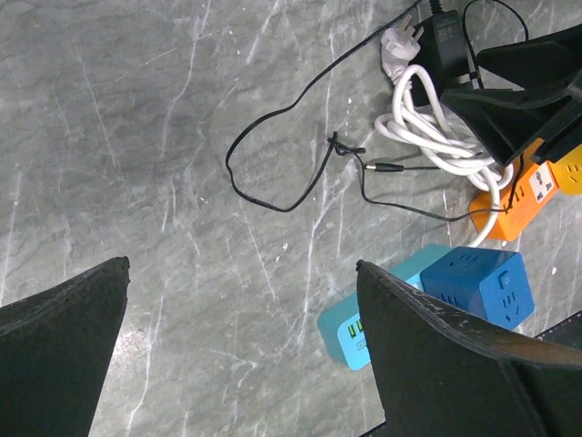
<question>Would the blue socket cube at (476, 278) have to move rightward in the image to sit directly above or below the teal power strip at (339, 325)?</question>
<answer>no</answer>
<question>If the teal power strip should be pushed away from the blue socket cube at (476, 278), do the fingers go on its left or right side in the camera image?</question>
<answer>right</answer>
